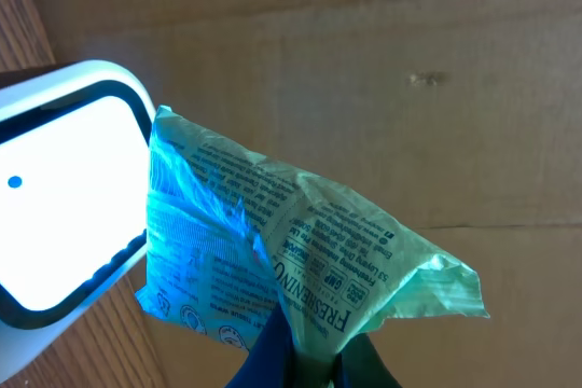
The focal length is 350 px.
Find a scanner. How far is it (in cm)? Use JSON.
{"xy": [49, 205], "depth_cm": 12.4}
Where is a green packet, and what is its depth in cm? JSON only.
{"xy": [298, 271], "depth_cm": 7.9}
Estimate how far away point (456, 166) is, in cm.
21.9
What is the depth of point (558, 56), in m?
0.190
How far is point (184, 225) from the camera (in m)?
0.102
